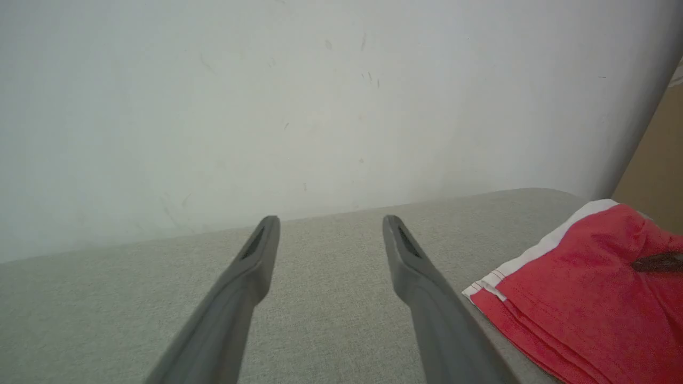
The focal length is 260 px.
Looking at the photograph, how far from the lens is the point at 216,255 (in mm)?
327

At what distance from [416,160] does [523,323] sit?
415 millimetres

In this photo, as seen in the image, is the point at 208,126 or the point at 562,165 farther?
the point at 562,165

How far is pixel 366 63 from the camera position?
0.455m

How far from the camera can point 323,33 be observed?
0.413m

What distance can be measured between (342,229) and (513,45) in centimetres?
52.2

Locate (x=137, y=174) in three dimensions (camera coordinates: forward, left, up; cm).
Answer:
(42.7, 33.4, 1.9)

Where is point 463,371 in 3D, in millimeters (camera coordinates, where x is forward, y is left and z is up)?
(50, -24, -36)

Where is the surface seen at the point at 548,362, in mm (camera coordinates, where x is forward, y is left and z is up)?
(183, -153, -129)

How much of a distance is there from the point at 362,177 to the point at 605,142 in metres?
0.802

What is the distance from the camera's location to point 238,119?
1.426 feet

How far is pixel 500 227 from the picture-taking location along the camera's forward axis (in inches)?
14.58

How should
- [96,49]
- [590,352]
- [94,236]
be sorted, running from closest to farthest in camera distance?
[590,352], [96,49], [94,236]

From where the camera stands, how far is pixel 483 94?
0.558 meters

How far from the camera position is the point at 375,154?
1.795 ft

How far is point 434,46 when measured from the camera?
47.6 cm

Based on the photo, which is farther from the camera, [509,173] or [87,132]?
[509,173]

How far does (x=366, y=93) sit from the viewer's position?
480mm

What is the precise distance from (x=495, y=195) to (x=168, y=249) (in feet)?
1.741

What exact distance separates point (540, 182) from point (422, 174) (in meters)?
0.422

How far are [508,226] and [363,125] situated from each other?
29.6cm

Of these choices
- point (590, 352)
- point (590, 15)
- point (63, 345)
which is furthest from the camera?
point (590, 15)

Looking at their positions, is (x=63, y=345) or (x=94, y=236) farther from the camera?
(x=94, y=236)
